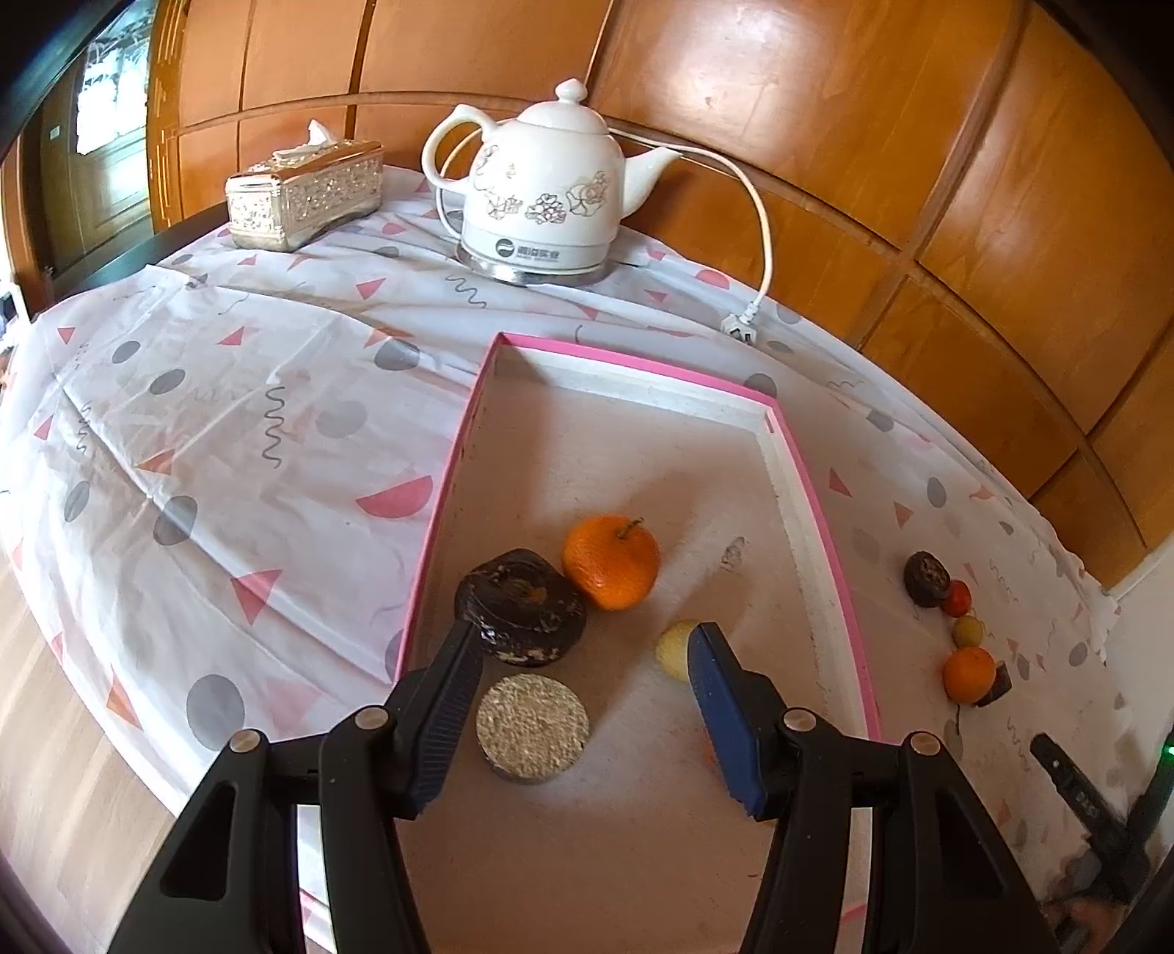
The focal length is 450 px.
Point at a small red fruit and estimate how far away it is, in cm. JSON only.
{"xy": [955, 604], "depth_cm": 24.9}
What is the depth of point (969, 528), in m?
0.337
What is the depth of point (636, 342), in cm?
30.3
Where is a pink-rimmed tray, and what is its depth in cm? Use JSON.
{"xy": [629, 853], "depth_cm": 12.8}
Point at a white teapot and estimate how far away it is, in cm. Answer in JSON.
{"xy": [548, 190], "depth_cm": 29.7}
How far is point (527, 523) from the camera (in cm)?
20.5
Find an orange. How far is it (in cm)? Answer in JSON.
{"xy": [609, 555], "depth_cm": 16.6}
